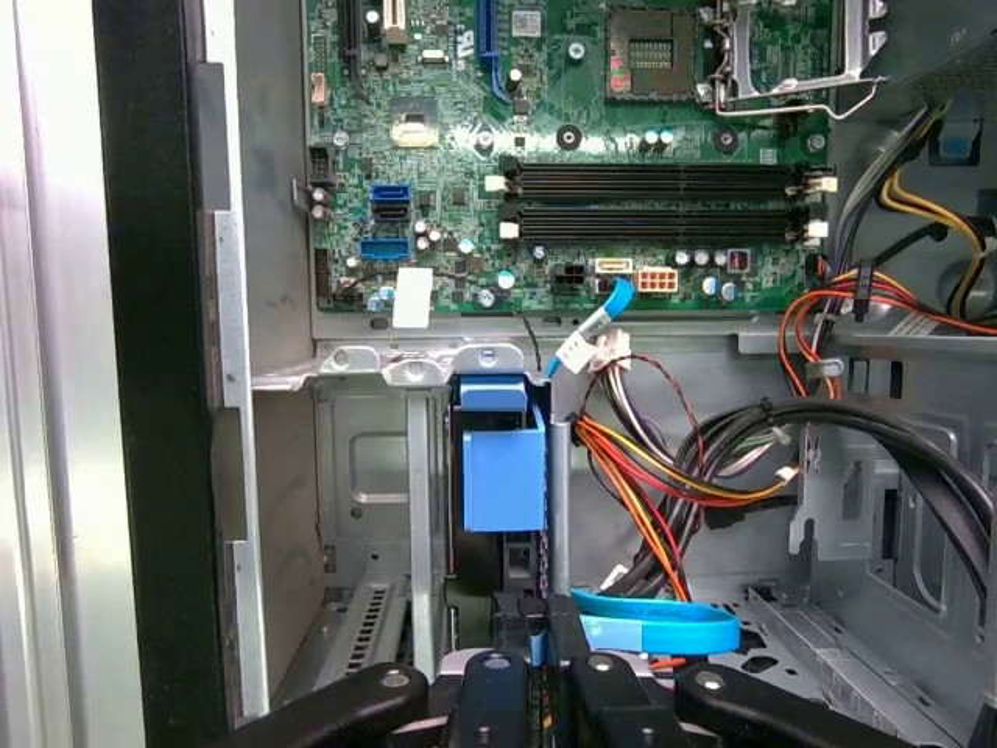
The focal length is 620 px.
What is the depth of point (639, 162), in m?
0.289
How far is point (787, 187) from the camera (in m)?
0.287
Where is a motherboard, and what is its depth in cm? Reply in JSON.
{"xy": [535, 151], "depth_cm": 28.7}
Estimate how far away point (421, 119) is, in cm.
28.2
